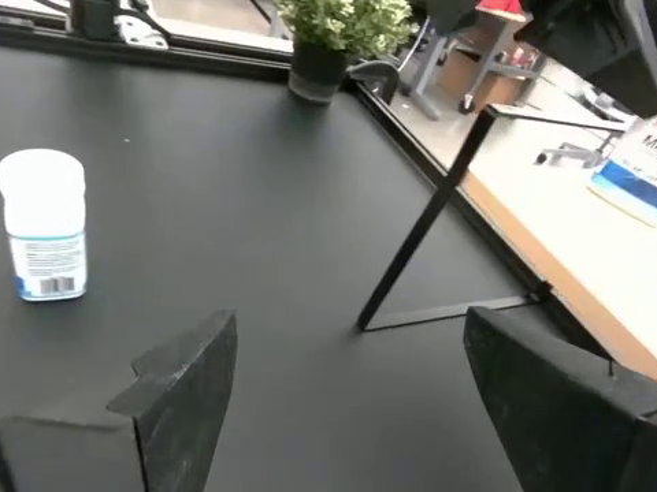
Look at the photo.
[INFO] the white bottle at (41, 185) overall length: 91mm
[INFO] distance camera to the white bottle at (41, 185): 232mm
